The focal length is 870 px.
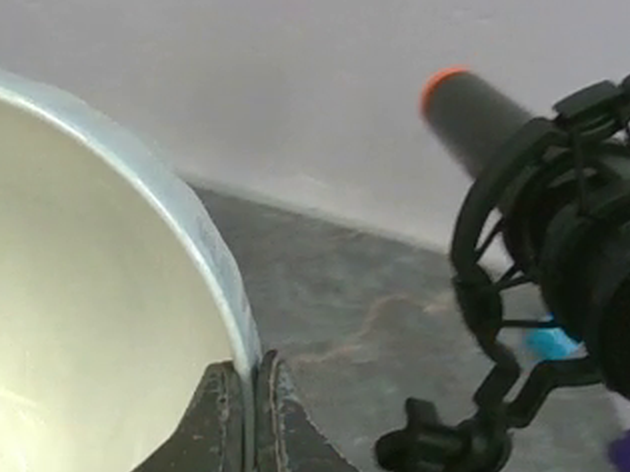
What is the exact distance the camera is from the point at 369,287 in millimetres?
618

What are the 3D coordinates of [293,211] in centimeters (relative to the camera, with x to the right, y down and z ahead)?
(-1.7, -1.8, 64.5)

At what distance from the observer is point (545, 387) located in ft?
0.909

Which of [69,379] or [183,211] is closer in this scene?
[183,211]

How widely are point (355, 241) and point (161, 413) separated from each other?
0.468 metres

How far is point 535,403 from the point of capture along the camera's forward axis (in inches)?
11.01

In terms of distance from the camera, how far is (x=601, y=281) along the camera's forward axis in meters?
0.215

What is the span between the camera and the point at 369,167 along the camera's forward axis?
25.79 inches

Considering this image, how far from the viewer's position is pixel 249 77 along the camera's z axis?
23.17 inches

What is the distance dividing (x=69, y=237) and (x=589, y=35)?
1.600 ft

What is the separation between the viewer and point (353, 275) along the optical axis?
2.033 feet

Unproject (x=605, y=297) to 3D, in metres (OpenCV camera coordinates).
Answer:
(0.069, 0.015, 0.211)

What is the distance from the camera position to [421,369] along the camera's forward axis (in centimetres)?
58.3

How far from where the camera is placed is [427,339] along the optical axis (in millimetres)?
607

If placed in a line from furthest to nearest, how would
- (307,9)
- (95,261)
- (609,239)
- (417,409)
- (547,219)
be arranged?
1. (307,9)
2. (417,409)
3. (547,219)
4. (609,239)
5. (95,261)

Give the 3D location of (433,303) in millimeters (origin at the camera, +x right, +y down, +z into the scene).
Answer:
(85, 50, 638)

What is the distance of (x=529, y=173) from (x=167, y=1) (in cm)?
35.9

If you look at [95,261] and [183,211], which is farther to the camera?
[95,261]

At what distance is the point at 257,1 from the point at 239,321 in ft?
1.451

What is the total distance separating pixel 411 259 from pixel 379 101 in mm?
125

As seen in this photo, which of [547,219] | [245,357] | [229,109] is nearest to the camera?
[245,357]

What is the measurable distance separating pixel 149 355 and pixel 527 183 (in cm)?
12.0

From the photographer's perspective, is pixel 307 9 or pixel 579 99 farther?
pixel 307 9
